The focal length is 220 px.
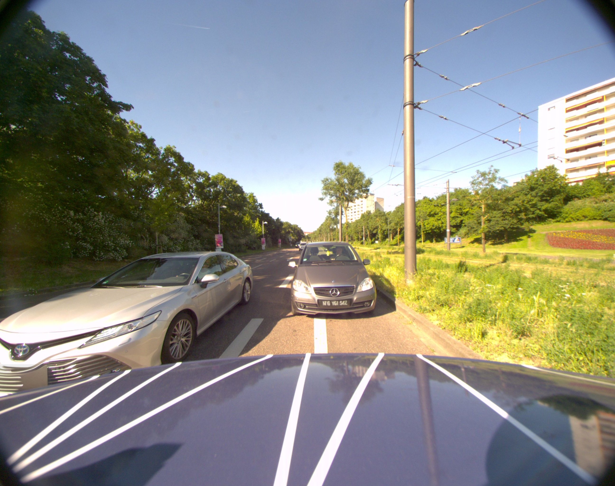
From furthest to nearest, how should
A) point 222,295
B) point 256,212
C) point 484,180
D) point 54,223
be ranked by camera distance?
point 256,212 > point 484,180 > point 54,223 > point 222,295

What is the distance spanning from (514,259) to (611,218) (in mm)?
33995

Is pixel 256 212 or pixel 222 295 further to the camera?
pixel 256 212

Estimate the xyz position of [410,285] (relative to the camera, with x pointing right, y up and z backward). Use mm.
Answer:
(2833, -1123, -6001)

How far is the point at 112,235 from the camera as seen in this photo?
627 inches

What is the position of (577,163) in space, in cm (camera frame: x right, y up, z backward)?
(7156, 2172, -5755)

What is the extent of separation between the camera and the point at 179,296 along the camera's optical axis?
324cm

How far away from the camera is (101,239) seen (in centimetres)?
1469

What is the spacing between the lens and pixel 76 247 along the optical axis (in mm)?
13263

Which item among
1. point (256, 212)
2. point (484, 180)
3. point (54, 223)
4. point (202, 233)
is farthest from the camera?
point (256, 212)

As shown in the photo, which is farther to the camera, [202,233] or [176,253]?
[202,233]

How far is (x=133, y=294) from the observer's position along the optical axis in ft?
10.8

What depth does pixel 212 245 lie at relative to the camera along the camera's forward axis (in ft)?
94.8

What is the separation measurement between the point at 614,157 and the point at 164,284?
93809mm

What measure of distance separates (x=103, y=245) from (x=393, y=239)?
72.4 m

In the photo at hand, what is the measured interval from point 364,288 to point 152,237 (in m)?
22.8

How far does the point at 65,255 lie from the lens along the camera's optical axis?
12.1 metres

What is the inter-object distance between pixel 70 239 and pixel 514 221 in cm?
4809

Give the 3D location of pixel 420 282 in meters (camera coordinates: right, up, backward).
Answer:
(3.06, -1.03, -5.91)

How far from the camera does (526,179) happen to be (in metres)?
36.0

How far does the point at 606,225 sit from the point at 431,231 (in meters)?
24.6

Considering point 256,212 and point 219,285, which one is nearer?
point 219,285

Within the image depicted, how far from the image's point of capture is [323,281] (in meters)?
4.43
